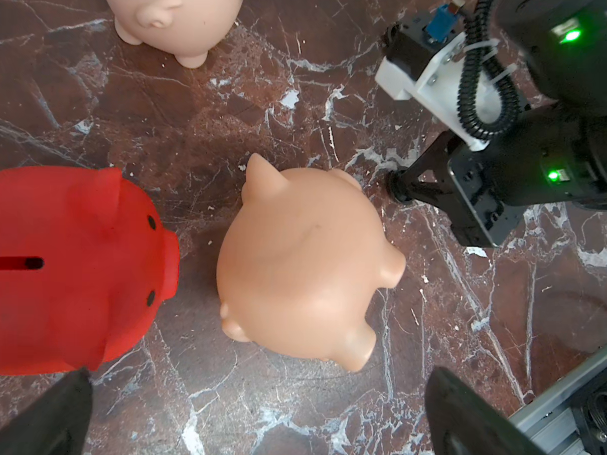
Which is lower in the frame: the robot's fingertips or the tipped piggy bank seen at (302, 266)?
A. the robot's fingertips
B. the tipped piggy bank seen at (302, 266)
A. the robot's fingertips
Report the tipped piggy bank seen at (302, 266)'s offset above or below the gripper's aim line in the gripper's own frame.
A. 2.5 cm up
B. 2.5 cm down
B. 2.5 cm down
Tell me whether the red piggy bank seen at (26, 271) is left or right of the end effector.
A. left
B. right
A. left
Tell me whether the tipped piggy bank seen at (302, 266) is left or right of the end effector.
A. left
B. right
B. right
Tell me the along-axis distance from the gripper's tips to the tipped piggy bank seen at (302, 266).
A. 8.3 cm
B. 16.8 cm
A. 8.3 cm
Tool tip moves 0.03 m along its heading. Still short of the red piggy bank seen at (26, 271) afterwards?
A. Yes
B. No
A. Yes
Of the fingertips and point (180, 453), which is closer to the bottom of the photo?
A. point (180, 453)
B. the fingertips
A. point (180, 453)
